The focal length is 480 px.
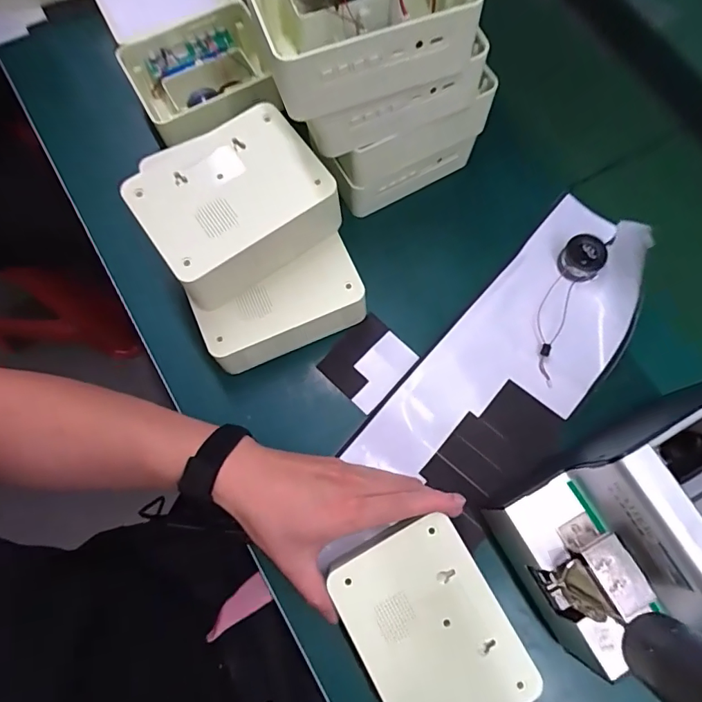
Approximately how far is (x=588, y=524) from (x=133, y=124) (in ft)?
1.83

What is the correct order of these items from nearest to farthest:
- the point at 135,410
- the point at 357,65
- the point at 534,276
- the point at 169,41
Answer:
1. the point at 357,65
2. the point at 135,410
3. the point at 534,276
4. the point at 169,41

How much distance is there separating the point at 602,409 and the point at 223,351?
33.6cm

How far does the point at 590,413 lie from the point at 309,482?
260mm

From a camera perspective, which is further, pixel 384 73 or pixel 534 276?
pixel 534 276

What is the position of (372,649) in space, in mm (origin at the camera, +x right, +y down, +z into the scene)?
(15, 208, 326)

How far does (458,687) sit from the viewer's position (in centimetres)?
31.8

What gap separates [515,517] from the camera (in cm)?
32.9

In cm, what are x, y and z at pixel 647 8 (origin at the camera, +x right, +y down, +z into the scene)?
(37.8, -43.6, 62.3)

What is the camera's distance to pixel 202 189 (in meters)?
0.37

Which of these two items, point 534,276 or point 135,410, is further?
point 534,276

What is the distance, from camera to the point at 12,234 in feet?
2.11

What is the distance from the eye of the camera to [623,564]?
294 mm

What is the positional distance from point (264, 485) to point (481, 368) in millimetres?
220

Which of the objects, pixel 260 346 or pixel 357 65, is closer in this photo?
pixel 357 65

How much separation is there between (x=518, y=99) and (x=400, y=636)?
0.60m

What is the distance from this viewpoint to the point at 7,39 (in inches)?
22.33

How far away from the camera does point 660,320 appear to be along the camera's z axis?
445 mm

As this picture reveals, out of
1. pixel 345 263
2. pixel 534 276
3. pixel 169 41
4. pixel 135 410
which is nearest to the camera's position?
pixel 135 410

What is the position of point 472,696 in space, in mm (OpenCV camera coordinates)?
(83, 235, 316)

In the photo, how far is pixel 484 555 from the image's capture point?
391 millimetres

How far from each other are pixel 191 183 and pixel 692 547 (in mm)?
405

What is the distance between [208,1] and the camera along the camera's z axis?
557 mm
